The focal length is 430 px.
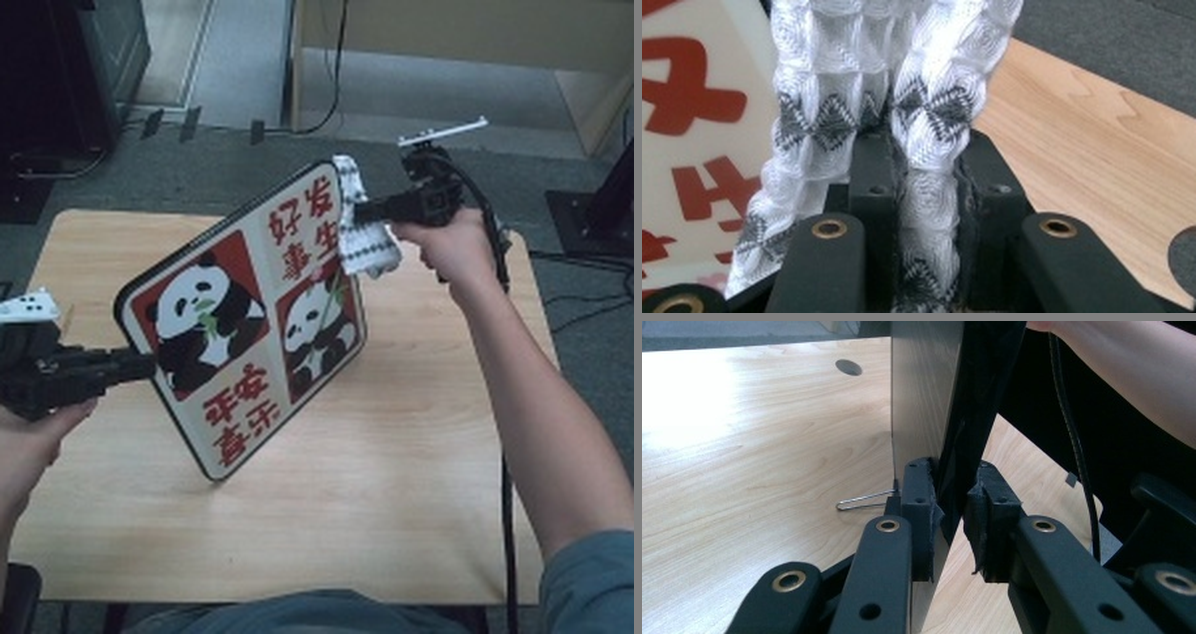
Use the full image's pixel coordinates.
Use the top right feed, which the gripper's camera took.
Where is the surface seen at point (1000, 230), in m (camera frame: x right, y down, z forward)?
(0.014, 0.013, 0.078)

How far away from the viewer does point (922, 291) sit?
85 millimetres

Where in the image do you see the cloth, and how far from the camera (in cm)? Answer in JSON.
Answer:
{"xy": [891, 50], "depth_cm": 8.9}

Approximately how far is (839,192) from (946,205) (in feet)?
0.071

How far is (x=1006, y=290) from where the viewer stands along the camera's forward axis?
82 millimetres

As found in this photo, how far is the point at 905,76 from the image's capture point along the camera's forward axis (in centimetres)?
8.6

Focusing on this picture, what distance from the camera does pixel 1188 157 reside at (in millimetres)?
302

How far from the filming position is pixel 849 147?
0.093 m

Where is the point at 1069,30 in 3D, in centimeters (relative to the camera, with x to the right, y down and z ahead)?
(40.1, -33.9, 117.8)

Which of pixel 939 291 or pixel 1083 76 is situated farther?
pixel 1083 76

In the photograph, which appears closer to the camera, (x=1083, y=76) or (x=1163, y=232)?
(x=1163, y=232)

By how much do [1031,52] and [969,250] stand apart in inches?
12.75

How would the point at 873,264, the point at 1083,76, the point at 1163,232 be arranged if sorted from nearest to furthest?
the point at 873,264, the point at 1163,232, the point at 1083,76

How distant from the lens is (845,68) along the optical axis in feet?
0.280

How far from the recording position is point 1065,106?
1.127ft

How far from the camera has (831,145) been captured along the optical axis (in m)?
0.091

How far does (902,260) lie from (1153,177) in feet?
0.878

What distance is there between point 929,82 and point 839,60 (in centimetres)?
1.8
